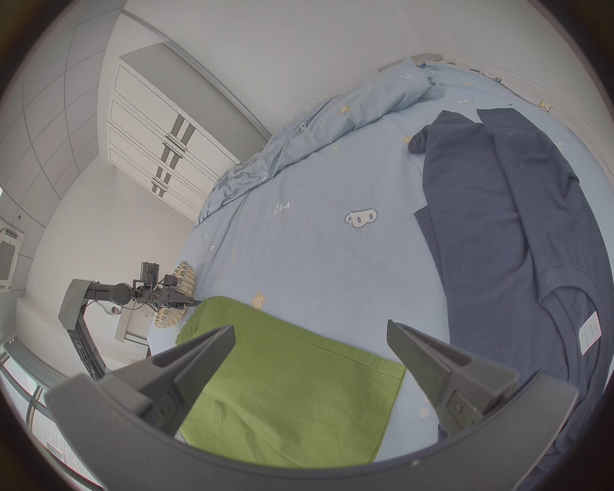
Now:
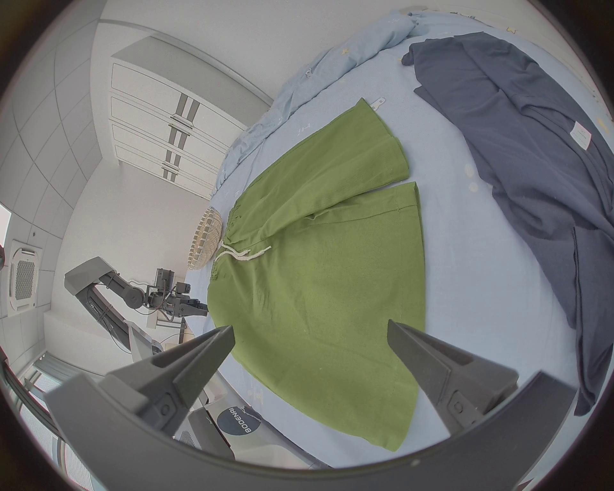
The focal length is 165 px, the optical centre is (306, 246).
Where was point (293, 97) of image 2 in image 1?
[282, 153]
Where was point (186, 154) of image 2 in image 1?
[176, 174]
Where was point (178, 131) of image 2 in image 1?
[171, 151]
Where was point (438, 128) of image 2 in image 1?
[426, 302]
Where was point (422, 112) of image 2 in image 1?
[416, 261]
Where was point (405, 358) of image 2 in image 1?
on the gripper
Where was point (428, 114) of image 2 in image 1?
[421, 268]
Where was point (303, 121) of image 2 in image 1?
[285, 192]
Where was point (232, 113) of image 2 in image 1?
[226, 145]
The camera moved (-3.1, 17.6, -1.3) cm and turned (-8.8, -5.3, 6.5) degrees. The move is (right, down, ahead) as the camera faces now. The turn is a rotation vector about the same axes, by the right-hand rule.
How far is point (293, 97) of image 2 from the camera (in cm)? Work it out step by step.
Same point in image 1: (282, 153)
Lens distortion: too large to triangulate
Depth by eye: about 51.8 cm
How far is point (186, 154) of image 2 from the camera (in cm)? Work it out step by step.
Same point in image 1: (176, 174)
Lens distortion: too large to triangulate
Depth by eye: about 141.5 cm
